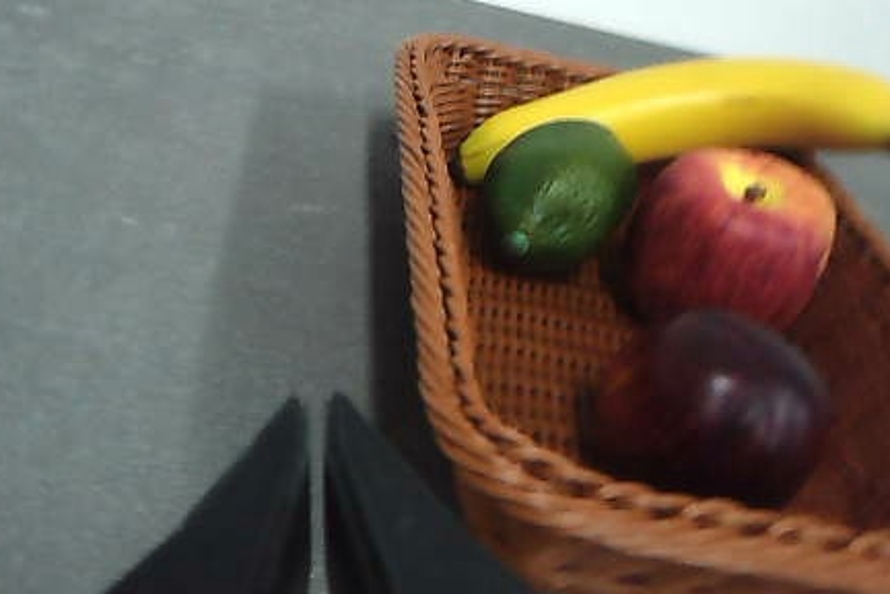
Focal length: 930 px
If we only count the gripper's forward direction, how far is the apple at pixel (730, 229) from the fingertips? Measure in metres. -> ~0.201 metres.
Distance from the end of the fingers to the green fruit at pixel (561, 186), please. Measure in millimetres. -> ~253 millimetres.
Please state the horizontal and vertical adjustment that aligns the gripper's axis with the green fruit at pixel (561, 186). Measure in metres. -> 0.092 metres to the right / 0.049 metres down.
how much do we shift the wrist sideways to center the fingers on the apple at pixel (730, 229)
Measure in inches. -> 5.7 inches to the right.
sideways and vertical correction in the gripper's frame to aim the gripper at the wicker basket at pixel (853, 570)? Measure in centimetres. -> 12.2 centimetres to the right / 8.4 centimetres down.
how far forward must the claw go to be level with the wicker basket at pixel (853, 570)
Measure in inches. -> ~2.6 inches.
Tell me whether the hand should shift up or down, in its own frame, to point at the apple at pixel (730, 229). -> Down.
